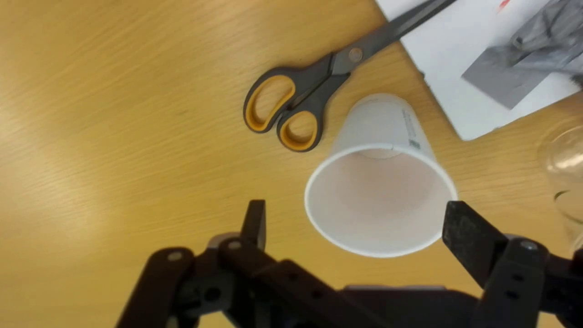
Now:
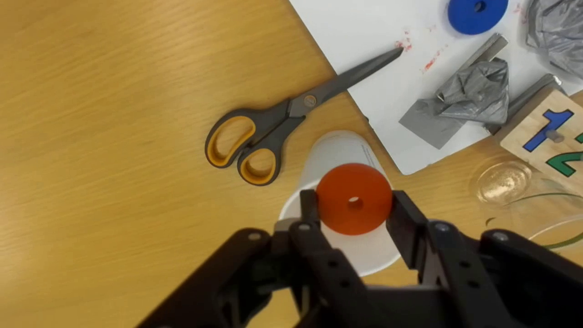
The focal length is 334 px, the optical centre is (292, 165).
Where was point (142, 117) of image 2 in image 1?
[178, 82]
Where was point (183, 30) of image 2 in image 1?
out of view
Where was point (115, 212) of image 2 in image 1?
[160, 181]
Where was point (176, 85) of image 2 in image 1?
[211, 45]
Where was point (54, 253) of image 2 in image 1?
[108, 218]
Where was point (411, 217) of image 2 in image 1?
on the gripper
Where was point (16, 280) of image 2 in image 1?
[79, 243]
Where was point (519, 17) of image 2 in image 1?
out of view
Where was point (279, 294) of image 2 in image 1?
[322, 266]
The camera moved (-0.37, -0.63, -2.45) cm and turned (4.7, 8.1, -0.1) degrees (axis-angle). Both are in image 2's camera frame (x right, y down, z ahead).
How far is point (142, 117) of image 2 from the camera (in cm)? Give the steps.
Same point in image 1: (178, 82)
Lens distortion: small
With the camera's turn undone = (178, 82) rotated by (-4.7, -8.1, 0.1) degrees = (125, 106)
Disparity in x = 125 - 142 = -17 px
Pixels from centre = 125 - 292 = -167 px
Depth = (focal length * move right - pixels from centre * move ahead) / disparity = (334 * (-0.37) - (-167) * (-2.45)) / (-17) = (-123.58 - 409.15) / (-17) = -532.73 / (-17) = 31.3 cm
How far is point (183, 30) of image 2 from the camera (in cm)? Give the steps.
Same point in image 1: out of view, so can't triangulate
Depth: about 27.9 cm
